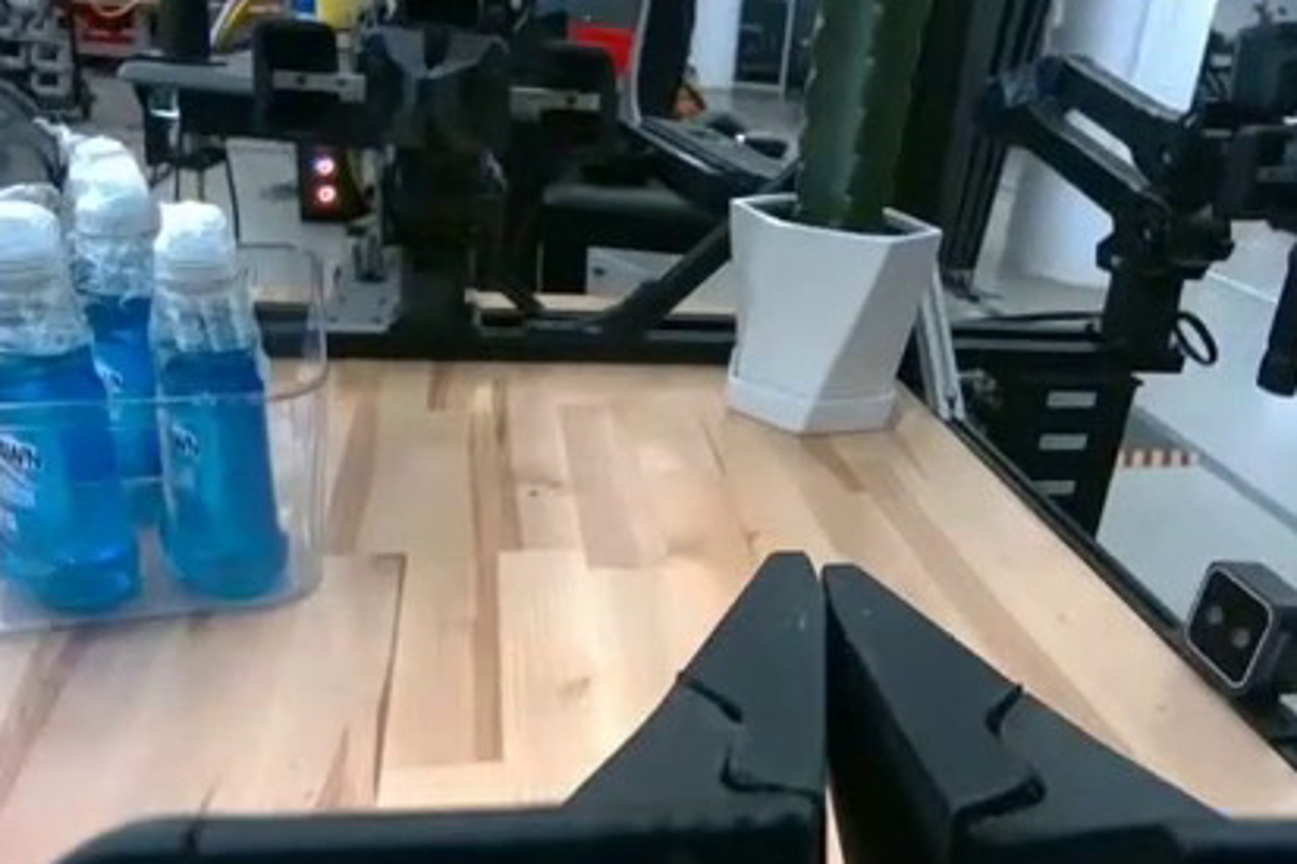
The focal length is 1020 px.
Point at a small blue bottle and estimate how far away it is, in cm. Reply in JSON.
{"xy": [221, 516], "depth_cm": 41.6}
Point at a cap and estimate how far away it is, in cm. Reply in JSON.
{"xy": [196, 243], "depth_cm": 39.7}
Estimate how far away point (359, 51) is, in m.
0.536
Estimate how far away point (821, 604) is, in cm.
9.3
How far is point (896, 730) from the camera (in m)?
0.073
